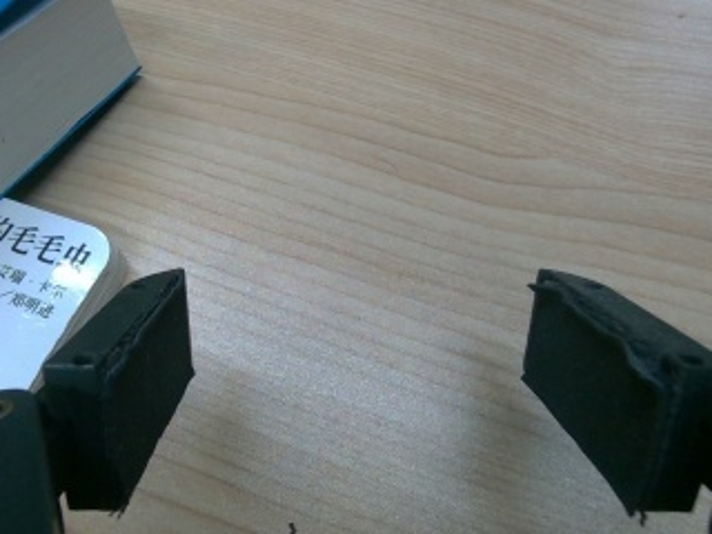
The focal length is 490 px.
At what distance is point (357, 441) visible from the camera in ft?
0.36

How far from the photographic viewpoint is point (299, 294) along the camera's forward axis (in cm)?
12.5

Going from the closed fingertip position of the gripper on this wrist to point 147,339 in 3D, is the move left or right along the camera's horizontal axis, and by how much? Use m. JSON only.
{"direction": "left", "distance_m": 0.030}

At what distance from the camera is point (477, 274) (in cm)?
12.9

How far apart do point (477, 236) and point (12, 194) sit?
13.6 cm

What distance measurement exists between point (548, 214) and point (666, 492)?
0.276ft

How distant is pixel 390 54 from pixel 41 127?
11.2 cm

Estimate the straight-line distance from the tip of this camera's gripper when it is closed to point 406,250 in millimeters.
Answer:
26

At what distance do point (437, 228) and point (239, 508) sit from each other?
0.09 m

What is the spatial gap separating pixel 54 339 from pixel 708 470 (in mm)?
122

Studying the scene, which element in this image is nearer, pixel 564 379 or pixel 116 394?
pixel 116 394

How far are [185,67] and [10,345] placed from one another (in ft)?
0.35

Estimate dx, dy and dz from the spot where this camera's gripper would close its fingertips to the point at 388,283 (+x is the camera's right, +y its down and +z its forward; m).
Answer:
(0.008, -0.002, 0.014)

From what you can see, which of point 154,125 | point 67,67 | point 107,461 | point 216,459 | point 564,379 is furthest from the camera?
point 154,125

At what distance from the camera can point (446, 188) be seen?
0.463ft

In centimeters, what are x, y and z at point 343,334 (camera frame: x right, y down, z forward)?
(-0.3, 1.7, 12.0)

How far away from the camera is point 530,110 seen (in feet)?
0.51

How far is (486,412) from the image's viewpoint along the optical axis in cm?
11.3

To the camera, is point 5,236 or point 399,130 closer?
point 5,236

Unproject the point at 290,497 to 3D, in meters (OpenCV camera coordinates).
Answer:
(-0.014, 0.049, 0.103)

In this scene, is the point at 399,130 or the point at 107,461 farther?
the point at 399,130

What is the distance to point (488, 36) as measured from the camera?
17.1 cm

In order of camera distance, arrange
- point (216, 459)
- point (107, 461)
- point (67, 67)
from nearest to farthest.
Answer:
point (107, 461), point (216, 459), point (67, 67)

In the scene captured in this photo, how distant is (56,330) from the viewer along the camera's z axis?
0.351 ft

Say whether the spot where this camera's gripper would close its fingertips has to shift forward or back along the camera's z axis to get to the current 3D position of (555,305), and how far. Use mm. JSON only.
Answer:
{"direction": "back", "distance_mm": 28}

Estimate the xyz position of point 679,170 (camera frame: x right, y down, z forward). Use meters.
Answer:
(0.092, -0.028, 0.145)

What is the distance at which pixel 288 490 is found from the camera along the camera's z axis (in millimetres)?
103
